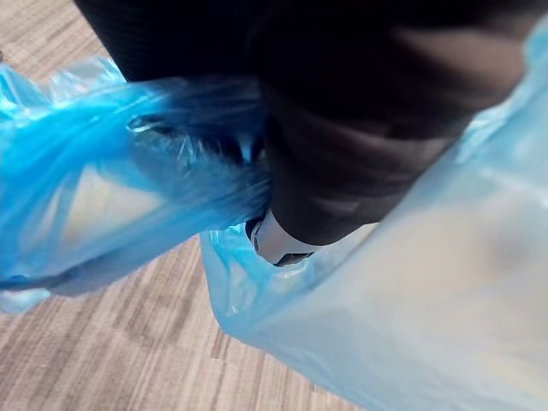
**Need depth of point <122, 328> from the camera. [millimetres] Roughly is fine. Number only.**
494

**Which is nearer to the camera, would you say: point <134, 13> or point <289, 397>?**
point <134, 13>

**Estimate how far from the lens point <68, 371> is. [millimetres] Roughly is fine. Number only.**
428

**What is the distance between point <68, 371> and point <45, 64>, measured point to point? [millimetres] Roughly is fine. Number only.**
606

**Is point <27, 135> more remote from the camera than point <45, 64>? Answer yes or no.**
No

